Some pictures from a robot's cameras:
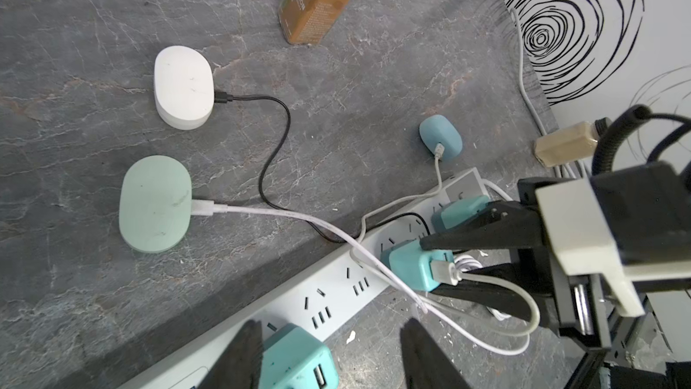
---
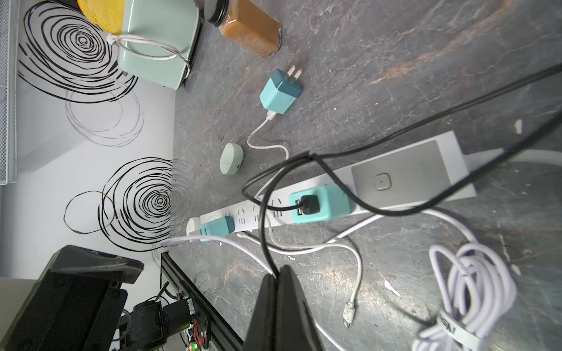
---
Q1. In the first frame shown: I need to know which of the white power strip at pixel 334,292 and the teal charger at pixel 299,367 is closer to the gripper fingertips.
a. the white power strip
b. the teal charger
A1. b.

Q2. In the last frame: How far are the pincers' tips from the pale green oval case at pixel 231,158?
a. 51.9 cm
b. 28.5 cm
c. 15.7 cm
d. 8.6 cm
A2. b.

